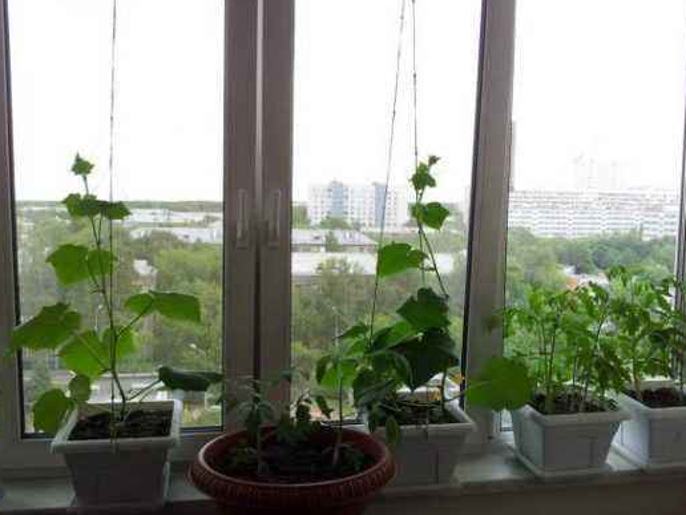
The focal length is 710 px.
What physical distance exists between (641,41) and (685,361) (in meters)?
0.92

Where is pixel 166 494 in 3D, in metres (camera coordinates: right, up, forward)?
(-0.42, -0.56, 1.71)

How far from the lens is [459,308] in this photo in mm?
1996

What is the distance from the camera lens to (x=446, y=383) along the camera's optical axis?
6.35 feet

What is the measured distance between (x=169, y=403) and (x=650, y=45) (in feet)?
5.46

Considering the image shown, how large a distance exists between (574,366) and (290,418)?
78cm

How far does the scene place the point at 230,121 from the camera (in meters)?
1.80

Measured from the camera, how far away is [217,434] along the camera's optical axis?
1889 mm

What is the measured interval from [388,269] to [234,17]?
733mm

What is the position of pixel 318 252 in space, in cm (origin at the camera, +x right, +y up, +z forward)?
(-7, 1, 189)

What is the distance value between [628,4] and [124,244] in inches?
60.5

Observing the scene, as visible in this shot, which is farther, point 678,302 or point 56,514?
point 678,302

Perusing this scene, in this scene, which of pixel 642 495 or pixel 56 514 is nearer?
pixel 56 514

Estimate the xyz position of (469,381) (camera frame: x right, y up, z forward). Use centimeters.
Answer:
(34, -34, 193)

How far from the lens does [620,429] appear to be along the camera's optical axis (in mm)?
2037

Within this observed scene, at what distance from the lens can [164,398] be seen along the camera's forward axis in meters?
1.88

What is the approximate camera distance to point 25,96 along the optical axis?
68.9 inches

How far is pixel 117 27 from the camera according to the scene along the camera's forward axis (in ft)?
5.76

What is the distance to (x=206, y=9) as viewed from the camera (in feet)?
5.86

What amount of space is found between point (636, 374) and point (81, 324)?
1.44 meters

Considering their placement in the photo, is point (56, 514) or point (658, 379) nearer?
point (56, 514)
